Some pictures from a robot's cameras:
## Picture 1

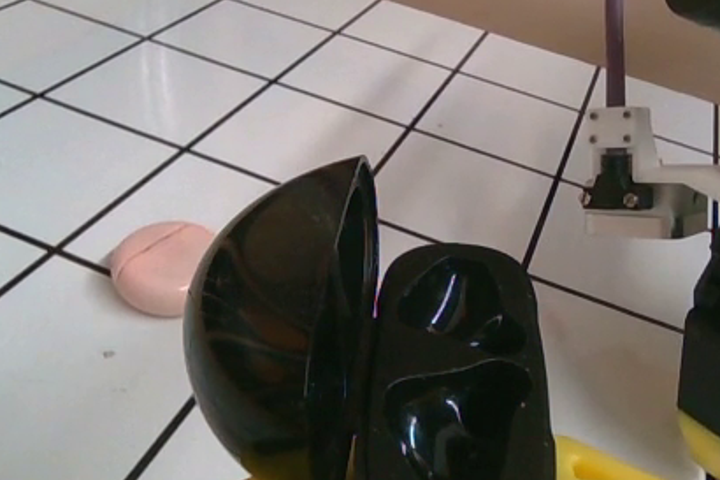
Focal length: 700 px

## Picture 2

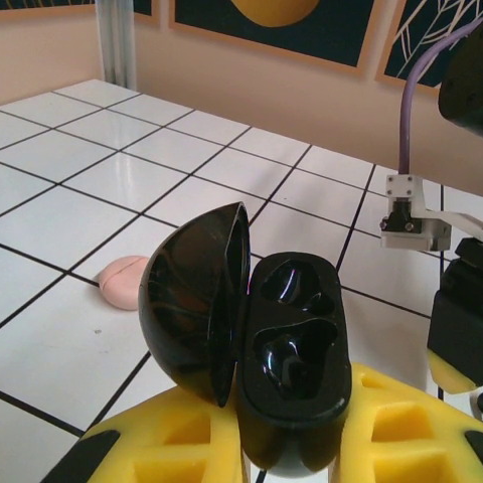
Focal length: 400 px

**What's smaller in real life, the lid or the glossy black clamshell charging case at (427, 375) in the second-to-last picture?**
The lid

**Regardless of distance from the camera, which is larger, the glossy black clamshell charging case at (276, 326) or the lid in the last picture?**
The glossy black clamshell charging case

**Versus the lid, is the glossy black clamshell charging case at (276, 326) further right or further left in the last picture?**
Right

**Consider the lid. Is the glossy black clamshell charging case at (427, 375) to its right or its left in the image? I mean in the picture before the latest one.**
Right

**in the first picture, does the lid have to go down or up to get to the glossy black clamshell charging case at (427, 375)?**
Down

